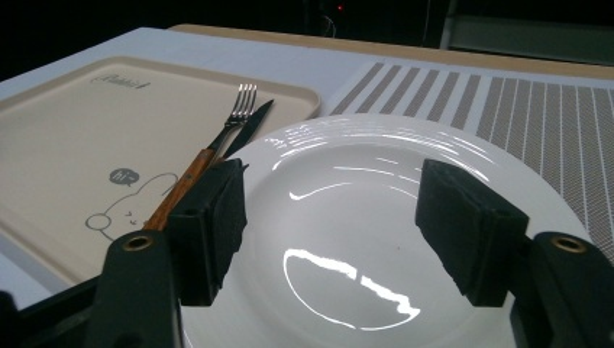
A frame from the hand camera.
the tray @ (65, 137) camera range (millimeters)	329
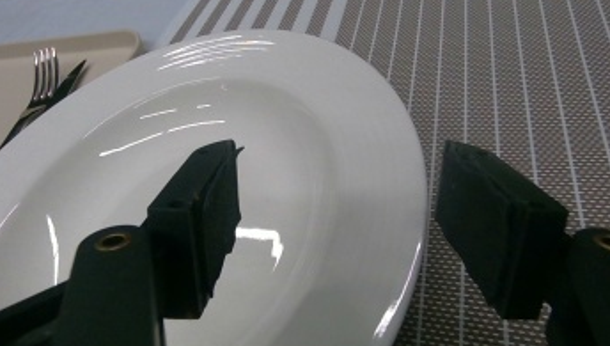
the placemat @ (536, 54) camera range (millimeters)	187
